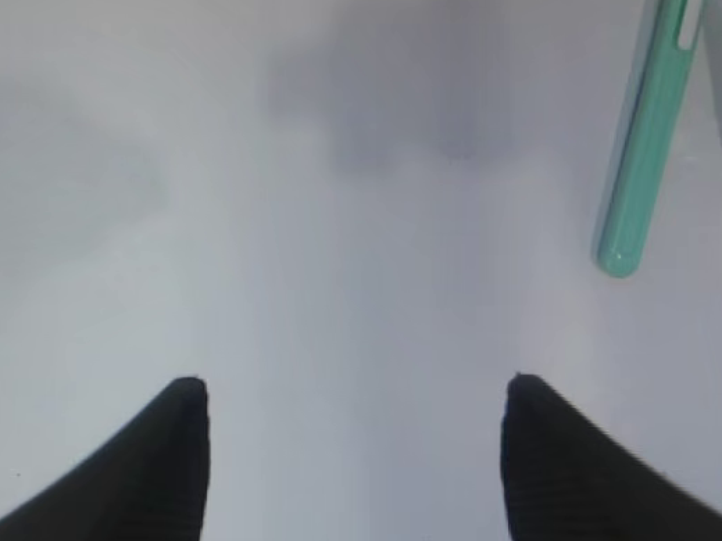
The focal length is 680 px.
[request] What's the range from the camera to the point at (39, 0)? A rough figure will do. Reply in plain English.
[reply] The point at (39, 0) sits about 24 cm away.
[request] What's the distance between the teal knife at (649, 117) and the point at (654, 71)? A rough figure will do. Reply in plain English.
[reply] Roughly 2 cm.
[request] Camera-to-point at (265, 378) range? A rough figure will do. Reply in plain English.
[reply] The point at (265, 378) sits about 27 cm away.
